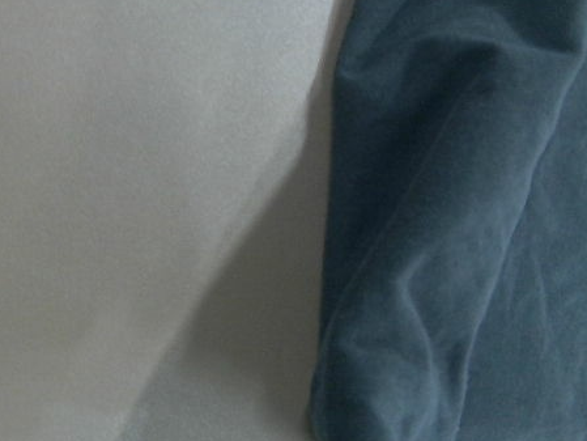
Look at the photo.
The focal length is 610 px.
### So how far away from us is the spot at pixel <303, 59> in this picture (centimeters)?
17.6 centimeters.

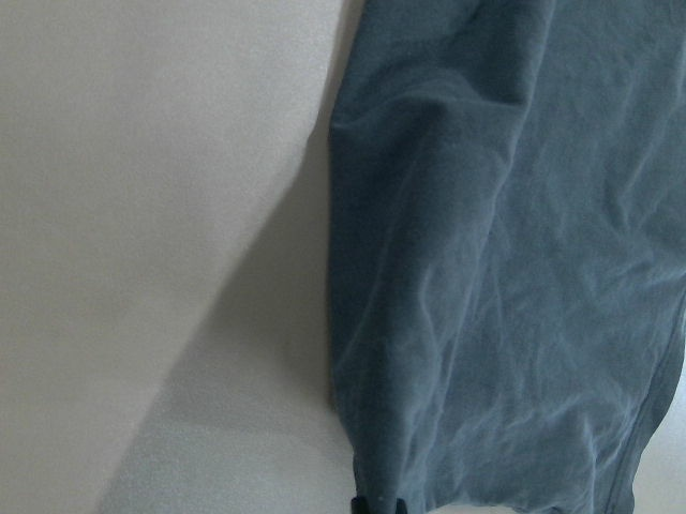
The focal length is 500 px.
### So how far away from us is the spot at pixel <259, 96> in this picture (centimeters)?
17.4 centimeters.

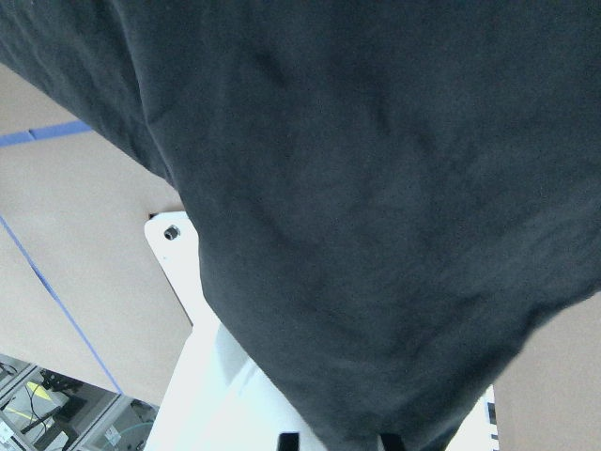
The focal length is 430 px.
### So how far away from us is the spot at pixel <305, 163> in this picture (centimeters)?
24.4 centimeters.

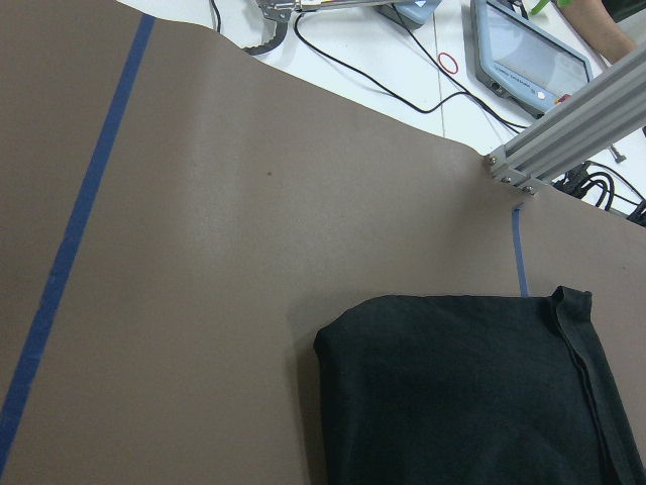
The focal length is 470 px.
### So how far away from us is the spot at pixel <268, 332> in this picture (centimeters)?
32.8 centimeters.

